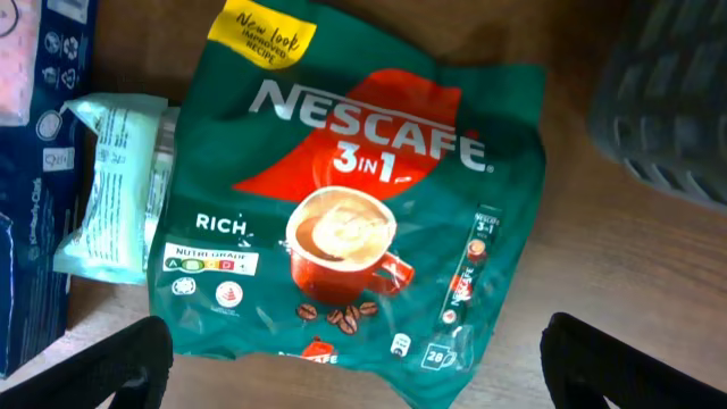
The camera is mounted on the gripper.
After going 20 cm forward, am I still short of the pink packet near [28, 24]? no
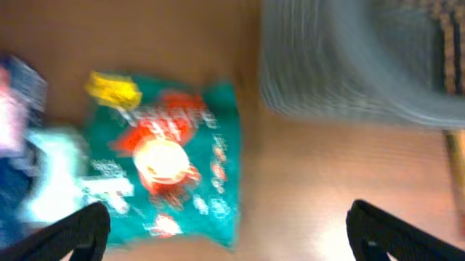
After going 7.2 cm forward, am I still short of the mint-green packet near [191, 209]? yes
